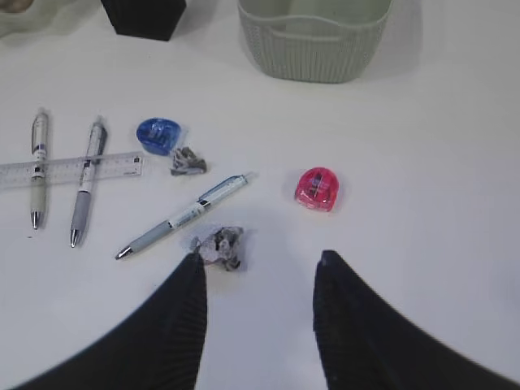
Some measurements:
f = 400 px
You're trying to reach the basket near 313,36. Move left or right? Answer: right
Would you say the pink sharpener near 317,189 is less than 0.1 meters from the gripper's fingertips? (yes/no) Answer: No.
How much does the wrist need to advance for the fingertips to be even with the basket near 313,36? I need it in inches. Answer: 11.8
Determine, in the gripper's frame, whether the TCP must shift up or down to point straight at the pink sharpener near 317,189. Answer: down
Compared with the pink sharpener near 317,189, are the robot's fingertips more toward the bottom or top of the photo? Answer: Bottom.
